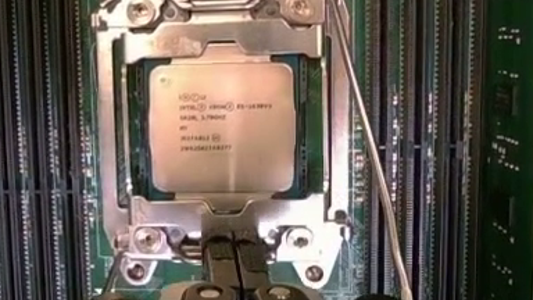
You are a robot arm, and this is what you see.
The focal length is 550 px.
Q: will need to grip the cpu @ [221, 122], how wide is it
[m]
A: Approx. 0.044 meters
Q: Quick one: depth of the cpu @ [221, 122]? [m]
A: Approx. 0.162 meters
